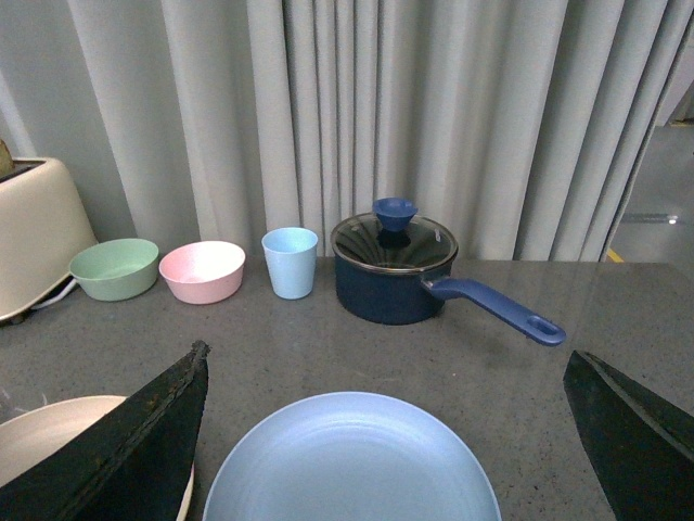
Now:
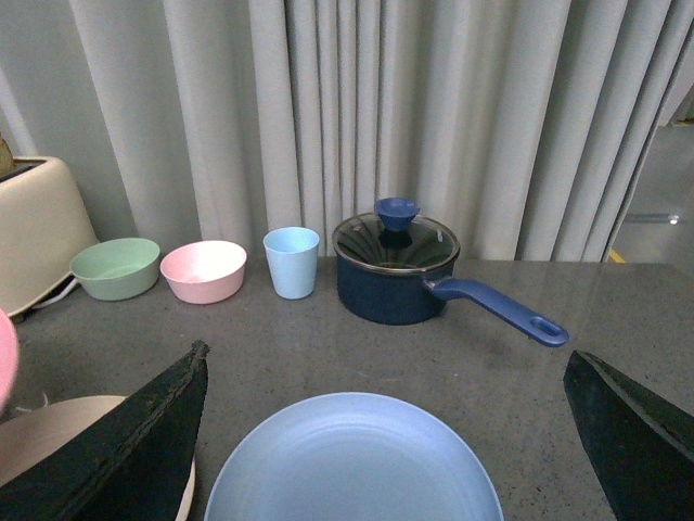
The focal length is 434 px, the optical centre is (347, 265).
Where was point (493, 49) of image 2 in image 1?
[491, 49]
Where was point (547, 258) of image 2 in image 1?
[545, 258]
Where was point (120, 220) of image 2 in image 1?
[119, 221]
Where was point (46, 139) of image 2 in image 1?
[44, 140]
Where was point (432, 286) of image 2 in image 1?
[430, 285]
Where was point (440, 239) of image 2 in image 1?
[438, 239]
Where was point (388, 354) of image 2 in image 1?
[387, 353]
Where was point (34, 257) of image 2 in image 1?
[33, 258]
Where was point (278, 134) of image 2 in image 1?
[276, 134]
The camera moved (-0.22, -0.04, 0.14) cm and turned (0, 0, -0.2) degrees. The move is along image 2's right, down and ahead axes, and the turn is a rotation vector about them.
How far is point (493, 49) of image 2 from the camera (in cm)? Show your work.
Match in image 1: (491, 49)
Lens distortion: small
Without the rotation = (491, 49) rotated by (0, 0, 0.2) degrees = (492, 50)
Disparity in x = 492 - 493 = -1 px, too small to triangulate
Depth ≈ 58.6 cm
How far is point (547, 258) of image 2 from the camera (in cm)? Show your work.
Match in image 1: (545, 258)
Lens distortion: small
Without the rotation = (545, 258) rotated by (0, 0, 0.2) degrees = (545, 259)
Disparity in x = 545 - 547 = -2 px, too small to triangulate
Depth ≈ 72.3 cm
